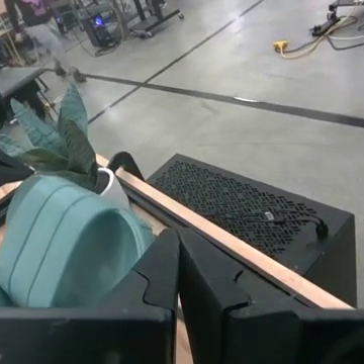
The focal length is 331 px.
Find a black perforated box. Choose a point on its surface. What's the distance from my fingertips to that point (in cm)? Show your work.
Where the fingertips would meet: at (176, 239), depth ≈ 10.9 cm
Black perforated box: at (246, 206), depth ≈ 84.0 cm
Ahead = object depth − fingertip depth = 84.0 − 10.9 = 73.1 cm
Right of the fingertips ≈ 24.8 cm
Down from the fingertips ≈ 4.2 cm
Straight-line distance = √(ahead² + right² + down²) = √(73.1² + 24.8² + 4.2²) = 77.3 cm
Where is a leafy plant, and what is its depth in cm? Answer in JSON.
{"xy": [59, 132], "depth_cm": 50.3}
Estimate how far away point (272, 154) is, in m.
1.818
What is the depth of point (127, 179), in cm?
64.3
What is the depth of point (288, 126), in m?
1.944
